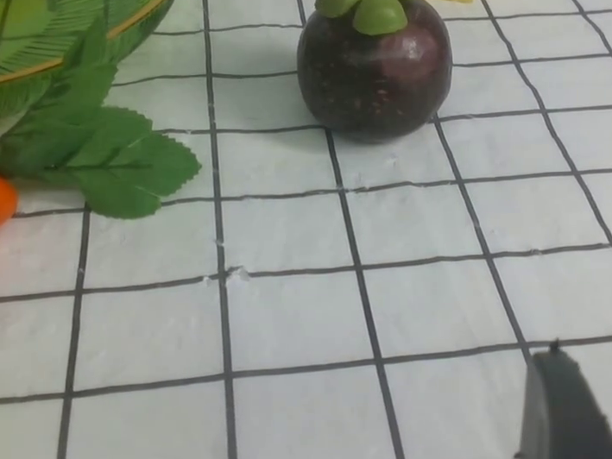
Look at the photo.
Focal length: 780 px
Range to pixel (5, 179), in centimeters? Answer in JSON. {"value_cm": 27.4}
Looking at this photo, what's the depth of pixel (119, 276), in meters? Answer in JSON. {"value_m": 0.269}
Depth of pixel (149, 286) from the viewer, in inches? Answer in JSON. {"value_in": 10.5}
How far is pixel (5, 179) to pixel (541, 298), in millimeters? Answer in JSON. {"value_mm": 187}
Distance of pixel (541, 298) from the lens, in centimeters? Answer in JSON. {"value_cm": 26.1}
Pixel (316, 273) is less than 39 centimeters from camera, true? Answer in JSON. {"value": true}
